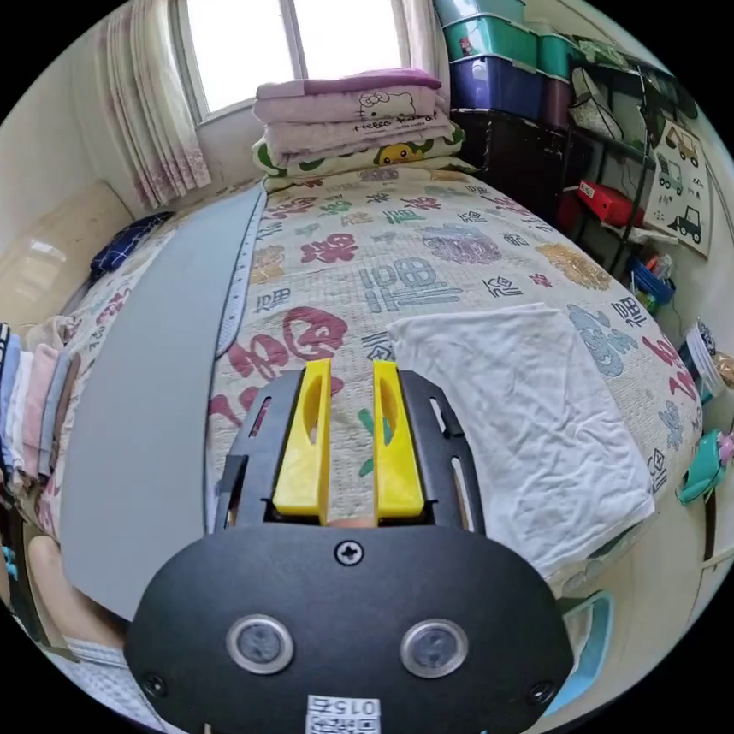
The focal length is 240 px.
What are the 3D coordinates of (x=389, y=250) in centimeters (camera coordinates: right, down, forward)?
(7.1, -34.9, 67.7)

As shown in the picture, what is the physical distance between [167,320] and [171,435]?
413mm

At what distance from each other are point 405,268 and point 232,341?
0.484m

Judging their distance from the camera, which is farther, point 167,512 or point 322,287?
point 322,287

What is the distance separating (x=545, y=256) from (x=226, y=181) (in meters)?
2.492

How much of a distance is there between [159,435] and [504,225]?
126.3 cm

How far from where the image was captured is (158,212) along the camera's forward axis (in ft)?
4.934

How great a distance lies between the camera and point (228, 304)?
0.592 m

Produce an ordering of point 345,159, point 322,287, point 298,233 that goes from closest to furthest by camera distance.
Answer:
point 322,287 → point 298,233 → point 345,159

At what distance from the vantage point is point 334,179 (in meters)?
1.168

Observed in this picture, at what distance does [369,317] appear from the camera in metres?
0.525

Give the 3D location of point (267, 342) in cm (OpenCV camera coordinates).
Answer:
(-22.5, -5.6, 51.6)

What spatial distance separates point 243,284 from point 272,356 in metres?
0.316

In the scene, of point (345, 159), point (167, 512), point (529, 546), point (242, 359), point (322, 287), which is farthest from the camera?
point (345, 159)

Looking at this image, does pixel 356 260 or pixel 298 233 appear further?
pixel 298 233

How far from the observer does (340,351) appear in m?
0.481

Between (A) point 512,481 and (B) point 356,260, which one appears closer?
(A) point 512,481

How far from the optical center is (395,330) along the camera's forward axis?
0.483 m

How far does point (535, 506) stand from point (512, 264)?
25.65 inches

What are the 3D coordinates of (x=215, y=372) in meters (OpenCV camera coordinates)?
(-0.336, 0.012, 0.472)

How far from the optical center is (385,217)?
813 mm

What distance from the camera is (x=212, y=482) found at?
0.330 metres

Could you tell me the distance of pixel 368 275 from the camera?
0.613m
